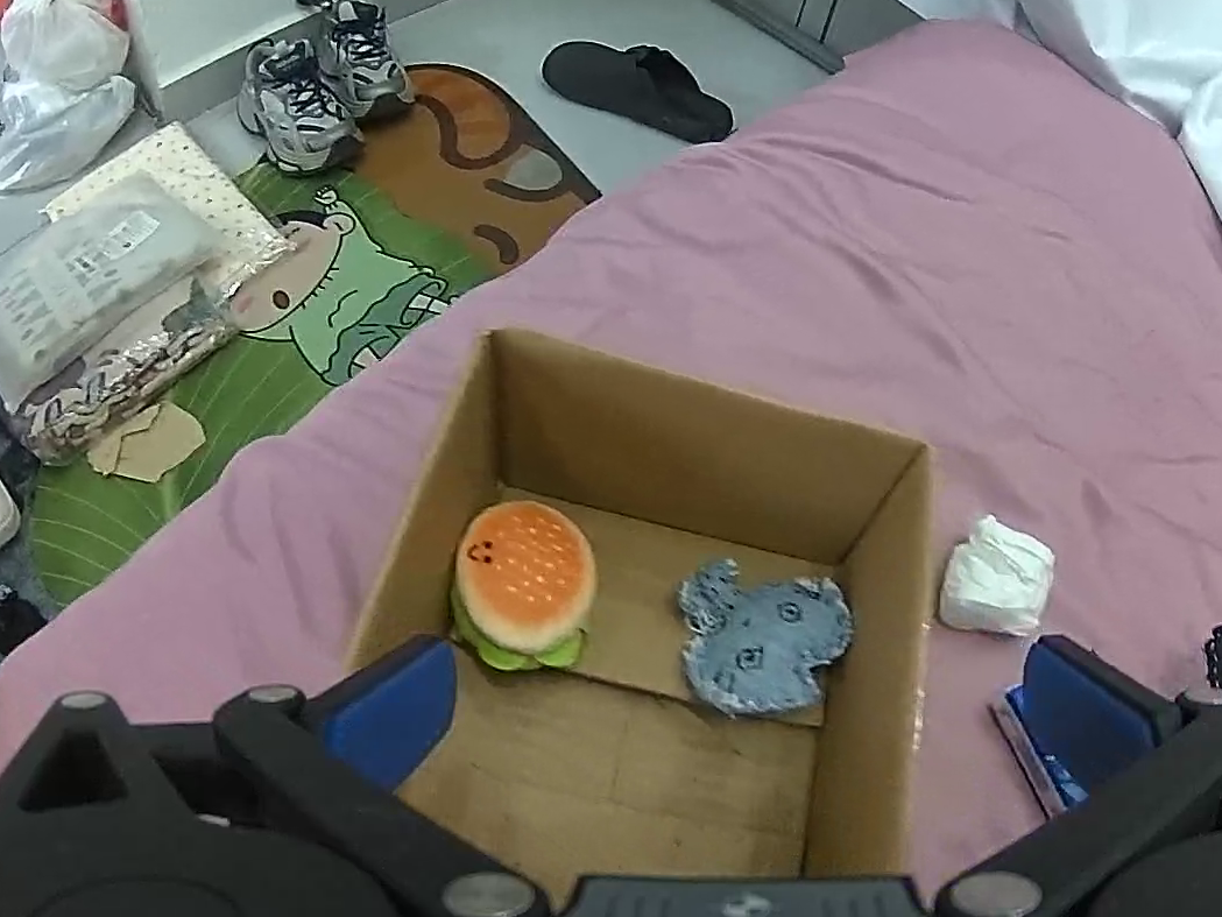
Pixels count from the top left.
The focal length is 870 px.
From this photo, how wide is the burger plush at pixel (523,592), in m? 0.048 metres
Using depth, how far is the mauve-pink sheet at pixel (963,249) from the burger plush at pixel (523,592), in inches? 12.4 inches
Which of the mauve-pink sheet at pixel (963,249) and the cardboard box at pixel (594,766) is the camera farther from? The mauve-pink sheet
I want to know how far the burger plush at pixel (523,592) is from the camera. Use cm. 27.9 centimetres
